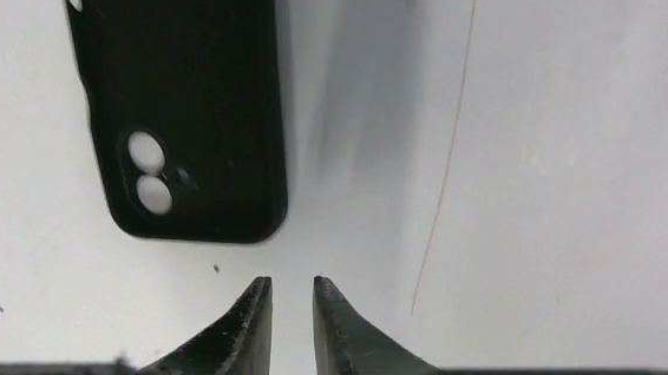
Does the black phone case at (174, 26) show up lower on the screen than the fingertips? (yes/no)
no
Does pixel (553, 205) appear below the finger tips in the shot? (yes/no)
no
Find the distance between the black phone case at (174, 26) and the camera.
16.5 centimetres
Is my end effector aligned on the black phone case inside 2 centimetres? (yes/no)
no
